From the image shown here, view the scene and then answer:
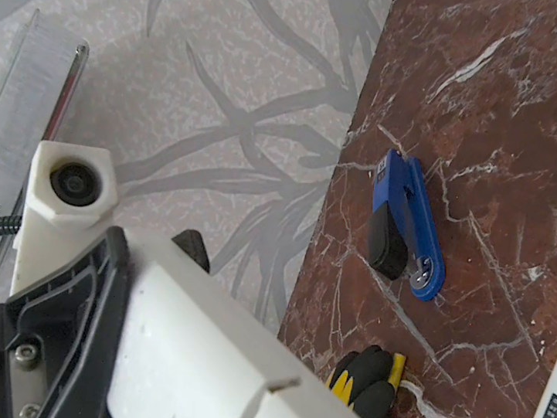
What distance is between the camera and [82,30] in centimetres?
66.8

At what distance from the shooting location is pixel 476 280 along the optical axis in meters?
0.395

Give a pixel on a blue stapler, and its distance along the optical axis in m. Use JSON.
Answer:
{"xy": [405, 225], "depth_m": 0.458}

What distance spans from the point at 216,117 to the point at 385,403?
44.5 centimetres

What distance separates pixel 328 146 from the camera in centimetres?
78.5

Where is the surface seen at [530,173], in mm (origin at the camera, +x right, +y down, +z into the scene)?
(191, -24, 382)

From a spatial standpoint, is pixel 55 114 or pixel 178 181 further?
pixel 178 181

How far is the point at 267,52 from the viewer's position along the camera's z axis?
0.746m

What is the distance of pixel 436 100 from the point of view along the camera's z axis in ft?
1.758

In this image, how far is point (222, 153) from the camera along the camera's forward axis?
731mm

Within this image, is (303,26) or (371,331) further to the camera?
(303,26)

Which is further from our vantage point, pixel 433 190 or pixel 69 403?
pixel 433 190

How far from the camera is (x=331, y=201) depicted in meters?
0.679

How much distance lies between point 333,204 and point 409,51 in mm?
195

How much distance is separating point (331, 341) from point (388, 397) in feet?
0.511

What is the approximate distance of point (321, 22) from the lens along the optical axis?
2.532ft

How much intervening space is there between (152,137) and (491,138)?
1.414ft

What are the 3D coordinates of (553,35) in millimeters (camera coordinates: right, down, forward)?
(223, -129, 413)
